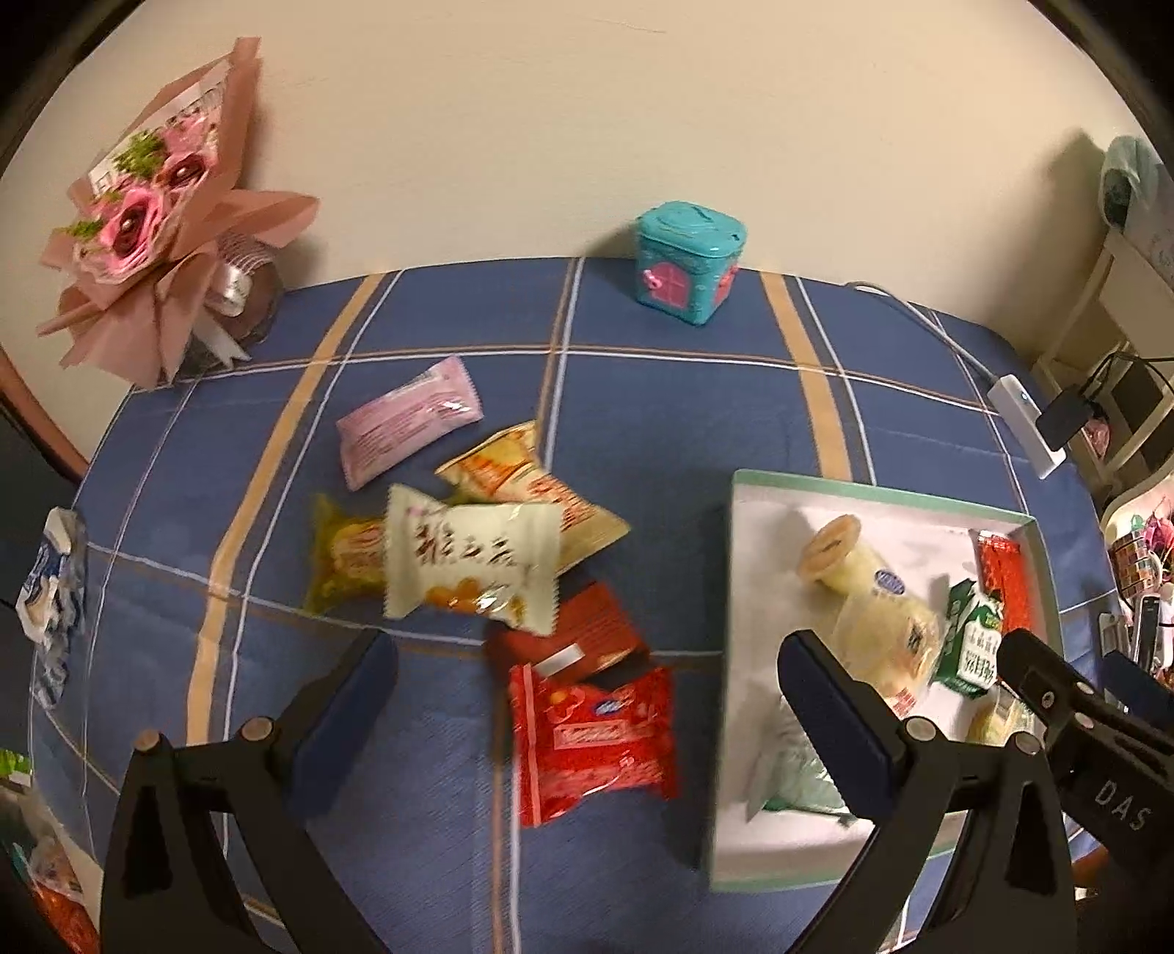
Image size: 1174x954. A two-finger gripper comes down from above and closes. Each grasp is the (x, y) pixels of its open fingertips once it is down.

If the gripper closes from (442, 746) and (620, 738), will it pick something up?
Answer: No

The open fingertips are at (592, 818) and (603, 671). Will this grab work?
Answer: Yes

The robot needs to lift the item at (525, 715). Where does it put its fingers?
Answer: [[501, 744], [685, 737]]

